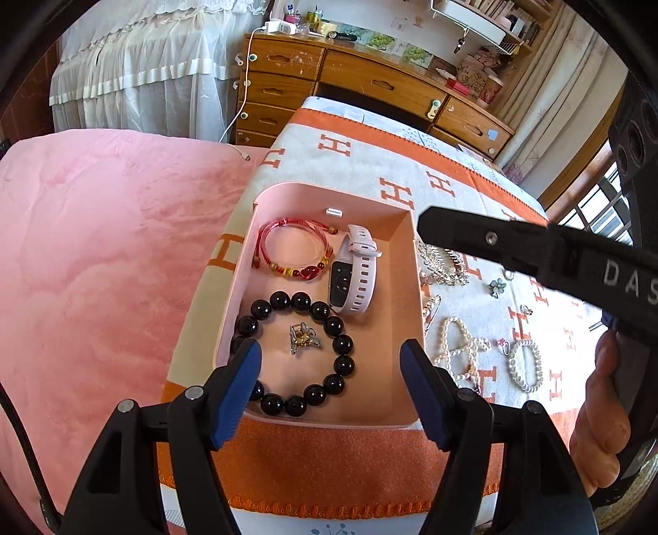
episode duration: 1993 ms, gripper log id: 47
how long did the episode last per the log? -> The episode lasted 1993 ms.
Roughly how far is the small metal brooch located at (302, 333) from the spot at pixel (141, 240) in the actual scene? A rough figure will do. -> Around 13 inches.
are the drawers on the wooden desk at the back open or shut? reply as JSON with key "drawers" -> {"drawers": "shut"}
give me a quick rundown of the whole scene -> A gripper with dark arms and blue tips is over a pink tray holding a watch, two beaded bracelets and a small metal ornament. The tray sits on a white and orange cloth with H patterns, with more jewelry lying to its right. There's pink bedding on the left and a wooden desk with drawers at the back.
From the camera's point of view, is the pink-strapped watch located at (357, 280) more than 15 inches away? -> No.
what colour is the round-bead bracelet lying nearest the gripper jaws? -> Black
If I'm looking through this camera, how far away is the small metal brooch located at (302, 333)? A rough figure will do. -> 7 inches.
